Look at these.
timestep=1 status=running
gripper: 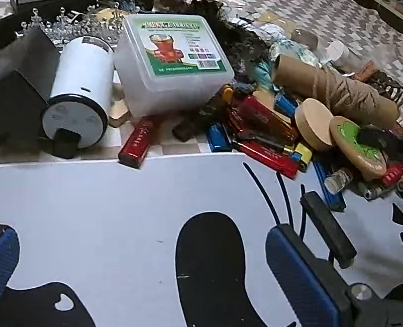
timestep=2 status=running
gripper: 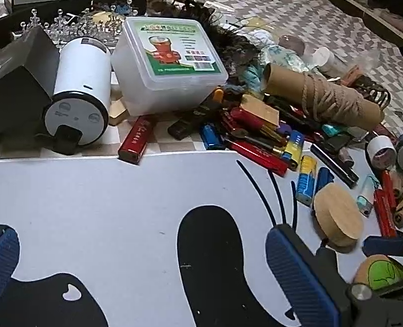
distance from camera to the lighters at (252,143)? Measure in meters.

about 0.351 m

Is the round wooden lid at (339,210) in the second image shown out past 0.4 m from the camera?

no

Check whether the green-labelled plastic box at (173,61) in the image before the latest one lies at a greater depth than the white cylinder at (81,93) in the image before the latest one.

yes

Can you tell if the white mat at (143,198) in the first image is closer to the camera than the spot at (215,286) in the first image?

no

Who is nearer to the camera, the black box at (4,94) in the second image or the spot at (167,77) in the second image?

the black box at (4,94) in the second image

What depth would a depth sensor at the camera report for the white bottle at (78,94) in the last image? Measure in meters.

about 0.240 m

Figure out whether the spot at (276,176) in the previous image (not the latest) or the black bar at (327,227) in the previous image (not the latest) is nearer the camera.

the black bar at (327,227) in the previous image (not the latest)

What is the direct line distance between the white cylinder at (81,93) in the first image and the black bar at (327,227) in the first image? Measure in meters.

about 0.251 m

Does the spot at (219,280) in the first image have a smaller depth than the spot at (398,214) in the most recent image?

yes

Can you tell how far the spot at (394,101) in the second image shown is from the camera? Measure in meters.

about 0.680 m

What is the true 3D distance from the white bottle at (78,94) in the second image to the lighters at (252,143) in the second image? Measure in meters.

about 0.200 m

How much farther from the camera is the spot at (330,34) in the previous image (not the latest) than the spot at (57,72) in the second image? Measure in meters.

0.483 m

